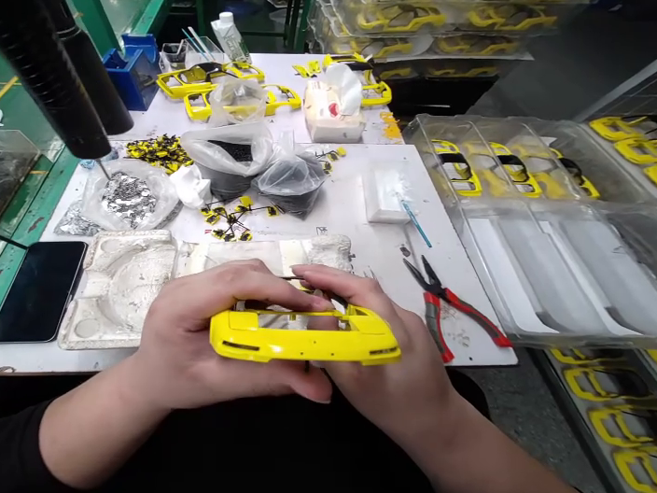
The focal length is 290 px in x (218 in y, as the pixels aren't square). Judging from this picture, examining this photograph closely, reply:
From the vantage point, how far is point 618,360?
122.1 cm

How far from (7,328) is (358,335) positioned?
41.8 centimetres

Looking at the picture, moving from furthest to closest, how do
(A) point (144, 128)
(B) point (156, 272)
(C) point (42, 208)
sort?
(A) point (144, 128) → (C) point (42, 208) → (B) point (156, 272)

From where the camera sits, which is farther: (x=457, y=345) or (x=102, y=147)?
(x=457, y=345)

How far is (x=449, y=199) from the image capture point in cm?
62.9

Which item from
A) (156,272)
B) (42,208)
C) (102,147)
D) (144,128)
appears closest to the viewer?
(102,147)

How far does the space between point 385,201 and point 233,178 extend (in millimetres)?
234

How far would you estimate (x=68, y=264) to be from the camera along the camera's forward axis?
13.25 inches

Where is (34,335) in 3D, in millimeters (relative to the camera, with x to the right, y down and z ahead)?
(-340, 142, 299)

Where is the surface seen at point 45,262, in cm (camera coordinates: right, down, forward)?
(-38.0, 3.3, 33.3)

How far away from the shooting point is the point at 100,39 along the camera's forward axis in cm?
44.5

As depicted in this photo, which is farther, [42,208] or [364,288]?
[42,208]

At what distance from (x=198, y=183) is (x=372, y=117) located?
433 mm

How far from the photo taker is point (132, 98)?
18.22 inches

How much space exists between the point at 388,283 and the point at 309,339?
0.300m

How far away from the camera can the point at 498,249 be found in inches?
26.99

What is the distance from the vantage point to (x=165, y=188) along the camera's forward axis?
0.374 meters

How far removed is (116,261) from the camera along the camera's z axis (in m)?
0.302

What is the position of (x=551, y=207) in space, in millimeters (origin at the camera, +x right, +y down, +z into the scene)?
(476, -122, 765)

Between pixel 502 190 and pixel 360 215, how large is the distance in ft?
1.368

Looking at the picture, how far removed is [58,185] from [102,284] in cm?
27.8

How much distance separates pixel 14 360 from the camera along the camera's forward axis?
0.285 m

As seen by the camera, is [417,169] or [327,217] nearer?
[327,217]
